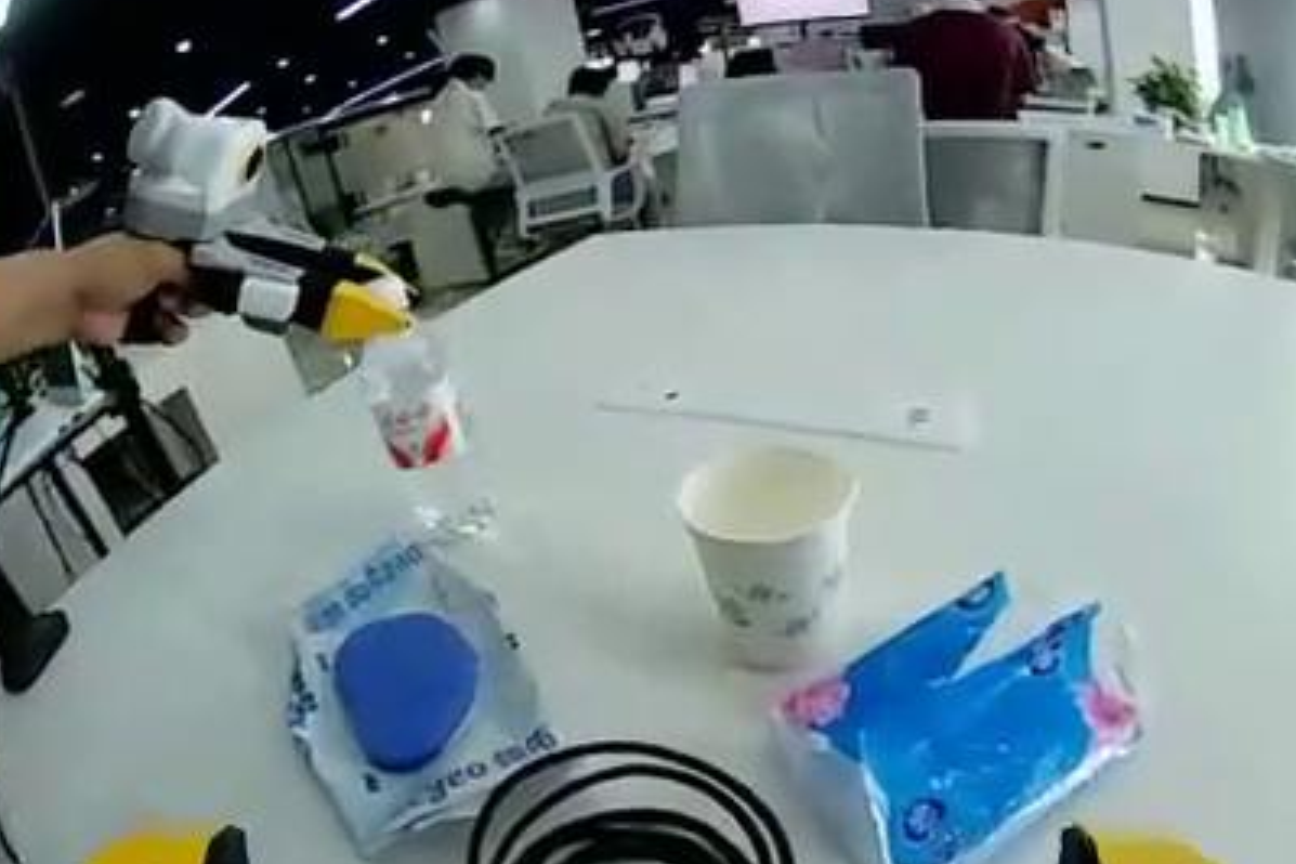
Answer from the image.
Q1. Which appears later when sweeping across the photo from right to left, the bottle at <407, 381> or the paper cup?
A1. the bottle

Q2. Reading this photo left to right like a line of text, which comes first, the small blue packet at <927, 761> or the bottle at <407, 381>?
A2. the bottle

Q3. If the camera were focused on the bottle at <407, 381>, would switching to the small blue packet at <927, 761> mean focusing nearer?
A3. yes

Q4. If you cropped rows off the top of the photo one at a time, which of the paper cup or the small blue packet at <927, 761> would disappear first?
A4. the paper cup

